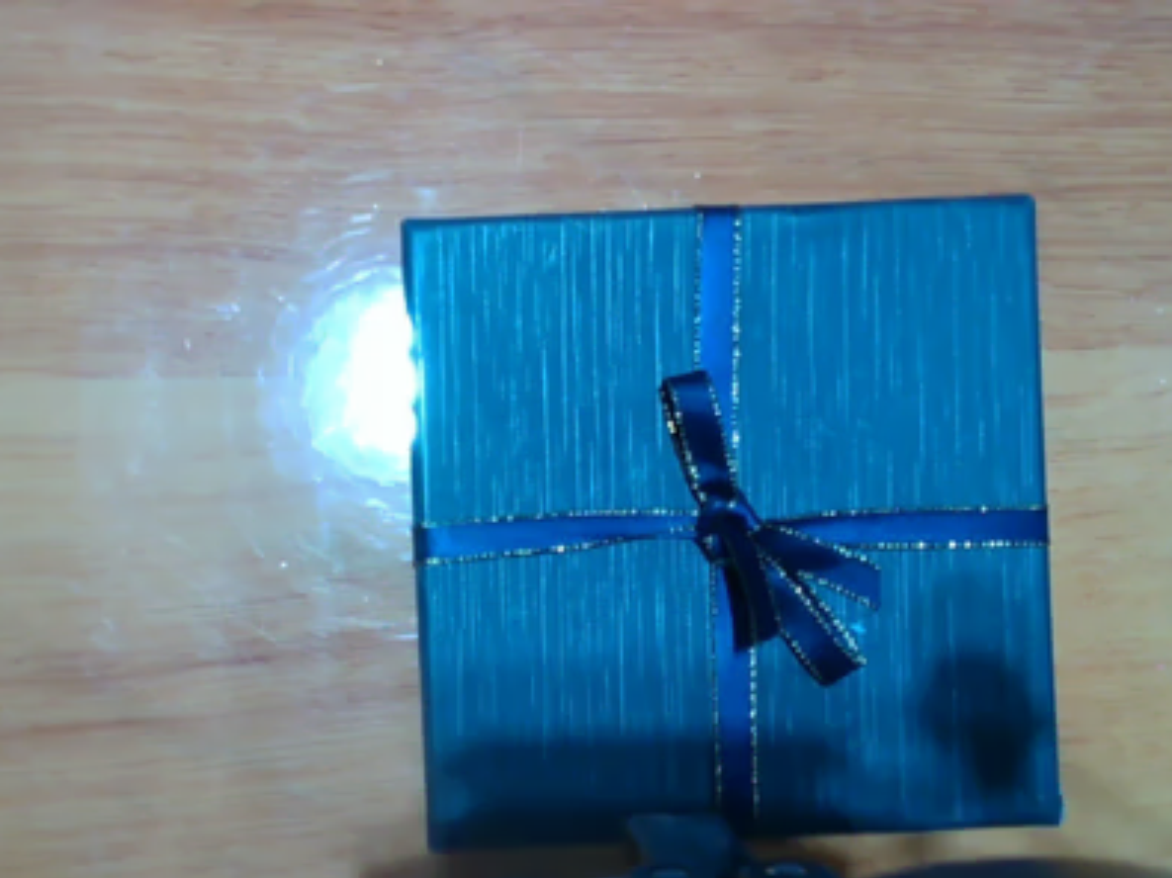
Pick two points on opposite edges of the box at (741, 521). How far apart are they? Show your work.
Physical span ≈ 14.8 cm
Endpoints: (415, 535), (1043, 509)
Span in the image = √((1043 - 415)² + (535 - 509)²) = 629 px
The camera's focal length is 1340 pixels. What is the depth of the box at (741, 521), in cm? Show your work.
Depth = focal length · physical span / span in the image = 1340 · 14.8 / 629 = 31.5 cm
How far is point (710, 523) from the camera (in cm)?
31.4
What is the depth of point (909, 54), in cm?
39.7
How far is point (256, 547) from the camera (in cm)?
39.2
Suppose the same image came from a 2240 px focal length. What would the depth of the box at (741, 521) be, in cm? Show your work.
Depth = focal length · physical span / span in the image = 2240 · 14.8 / 629 = 52.7 cm
